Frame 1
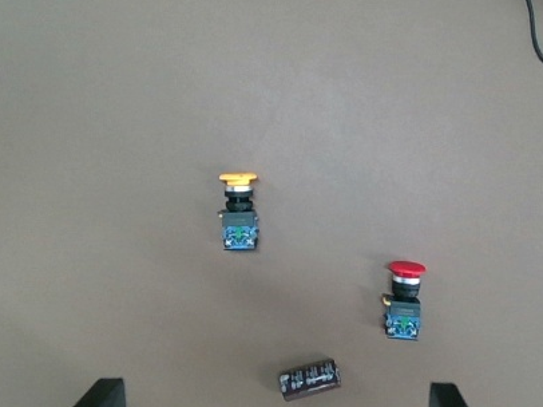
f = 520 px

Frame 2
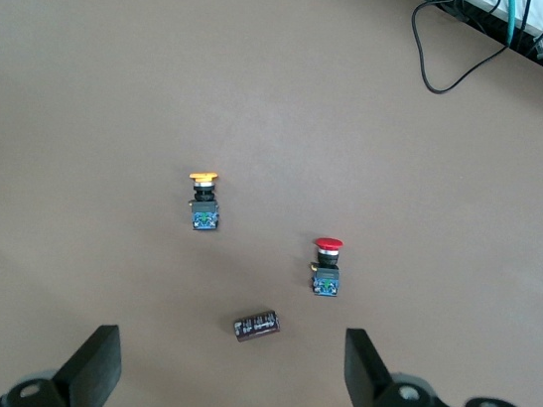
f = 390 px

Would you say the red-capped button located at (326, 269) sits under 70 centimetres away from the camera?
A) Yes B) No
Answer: A) Yes
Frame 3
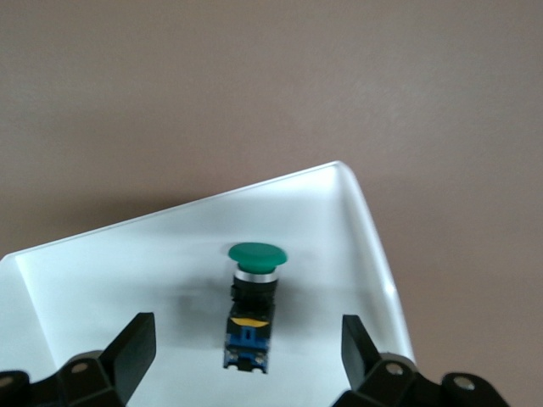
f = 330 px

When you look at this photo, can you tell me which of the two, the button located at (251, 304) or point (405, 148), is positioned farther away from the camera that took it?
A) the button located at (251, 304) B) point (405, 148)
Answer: B) point (405, 148)
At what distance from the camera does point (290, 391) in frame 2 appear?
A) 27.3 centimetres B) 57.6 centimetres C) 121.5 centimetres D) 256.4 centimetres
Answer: B) 57.6 centimetres
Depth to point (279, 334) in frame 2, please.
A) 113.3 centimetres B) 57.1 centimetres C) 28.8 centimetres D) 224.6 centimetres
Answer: B) 57.1 centimetres
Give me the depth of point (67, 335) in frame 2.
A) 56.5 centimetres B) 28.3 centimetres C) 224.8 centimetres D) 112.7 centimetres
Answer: A) 56.5 centimetres
